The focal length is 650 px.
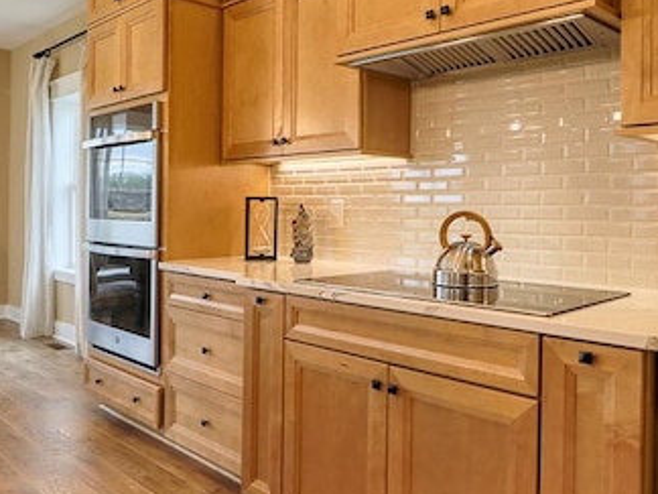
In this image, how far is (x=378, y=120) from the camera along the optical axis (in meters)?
2.57

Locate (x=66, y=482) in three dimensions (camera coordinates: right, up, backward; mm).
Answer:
(-1104, -989, -2725)

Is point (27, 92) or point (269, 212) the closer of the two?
point (269, 212)

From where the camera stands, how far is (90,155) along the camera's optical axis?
138 inches

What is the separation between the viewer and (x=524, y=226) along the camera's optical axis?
2.34m

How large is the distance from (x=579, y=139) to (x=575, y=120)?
65mm

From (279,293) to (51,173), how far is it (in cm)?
392

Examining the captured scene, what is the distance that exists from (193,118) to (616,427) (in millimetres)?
2277

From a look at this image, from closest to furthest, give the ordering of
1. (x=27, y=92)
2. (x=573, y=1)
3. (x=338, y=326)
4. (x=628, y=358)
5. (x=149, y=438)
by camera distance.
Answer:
(x=628, y=358) < (x=573, y=1) < (x=338, y=326) < (x=149, y=438) < (x=27, y=92)

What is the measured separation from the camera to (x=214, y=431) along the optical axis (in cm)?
271

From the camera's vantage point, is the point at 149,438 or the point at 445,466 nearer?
the point at 445,466

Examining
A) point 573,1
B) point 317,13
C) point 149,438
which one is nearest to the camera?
point 573,1

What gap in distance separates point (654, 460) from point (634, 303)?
1.65 feet

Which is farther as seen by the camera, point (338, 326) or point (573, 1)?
point (338, 326)

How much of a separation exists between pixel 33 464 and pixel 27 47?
449 centimetres

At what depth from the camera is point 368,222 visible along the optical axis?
2906 millimetres

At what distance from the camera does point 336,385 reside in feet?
6.84

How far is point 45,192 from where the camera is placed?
5.44 m

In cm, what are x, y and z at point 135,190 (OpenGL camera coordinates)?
(-93, 27, -310)

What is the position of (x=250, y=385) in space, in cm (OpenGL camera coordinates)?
(-29, -51, -240)

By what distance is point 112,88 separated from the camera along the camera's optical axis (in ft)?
10.8

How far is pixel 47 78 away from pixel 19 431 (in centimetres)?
321

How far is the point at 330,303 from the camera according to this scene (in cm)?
208
